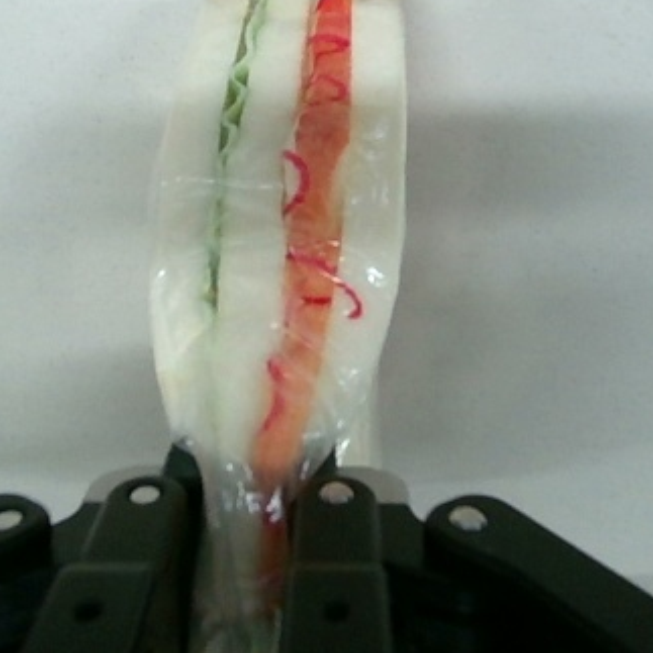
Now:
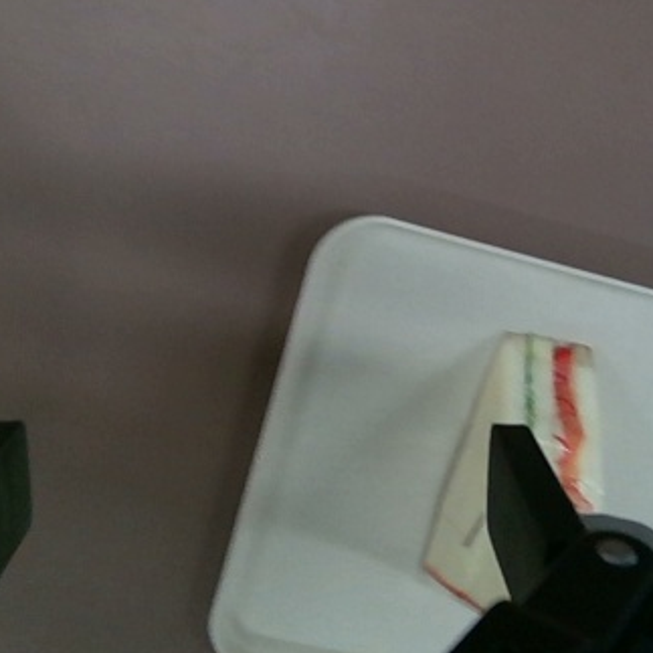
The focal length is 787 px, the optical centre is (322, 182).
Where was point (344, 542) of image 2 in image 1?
[44, 419]
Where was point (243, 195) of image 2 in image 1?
out of view
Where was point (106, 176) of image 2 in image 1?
out of view
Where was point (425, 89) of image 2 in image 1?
out of view
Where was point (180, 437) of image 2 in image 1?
out of view
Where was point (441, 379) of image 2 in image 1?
[114, 81]
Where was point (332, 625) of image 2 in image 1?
hidden
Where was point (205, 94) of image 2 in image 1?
out of view
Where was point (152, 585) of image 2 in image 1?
out of view
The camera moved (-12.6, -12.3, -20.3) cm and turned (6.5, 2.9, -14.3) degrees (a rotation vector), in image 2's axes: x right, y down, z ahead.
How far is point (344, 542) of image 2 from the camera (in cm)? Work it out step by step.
In image 1: (44, 419)
Lens distortion: small
Corrected for the turn = (44, 419) rotated by (-6.5, -2.9, 14.3) degrees = (-78, 438)
Disparity in x = -78 − 344 = -422 px
Pixels from centre = -78 − 322 = -400 px
Depth = (focal length × move right − pixels from centre × move ahead) / disparity = (787 × (-12.6) − (-400) × (-20.3)) / (-422) = (-9916.2 − 8120) / (-422) = -18036.2 / (-422) = 42.7 cm
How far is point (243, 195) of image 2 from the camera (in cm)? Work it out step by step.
In image 1: out of view, so can't triangulate
Estimated depth ≈ 40.4 cm
